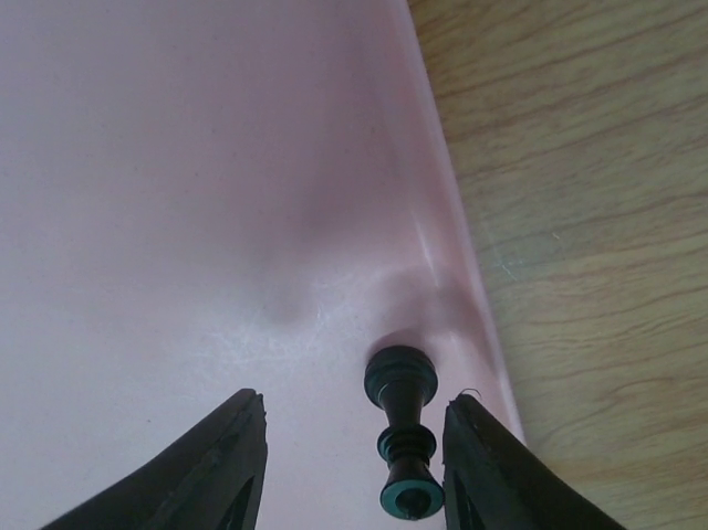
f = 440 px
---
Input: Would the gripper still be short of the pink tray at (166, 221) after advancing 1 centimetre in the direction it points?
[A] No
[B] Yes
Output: B
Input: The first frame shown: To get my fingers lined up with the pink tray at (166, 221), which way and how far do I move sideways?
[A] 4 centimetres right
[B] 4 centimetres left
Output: B
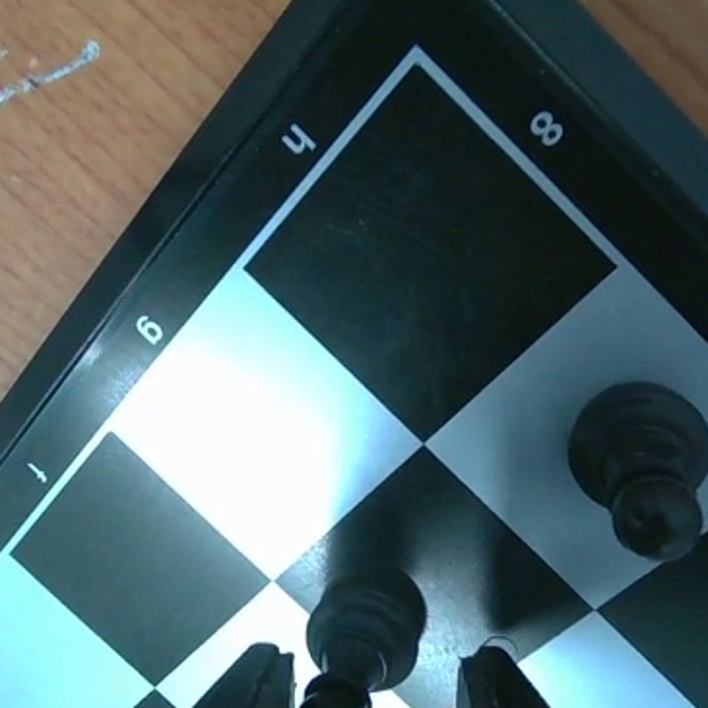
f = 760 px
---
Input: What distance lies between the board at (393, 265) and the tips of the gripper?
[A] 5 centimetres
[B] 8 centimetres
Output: A
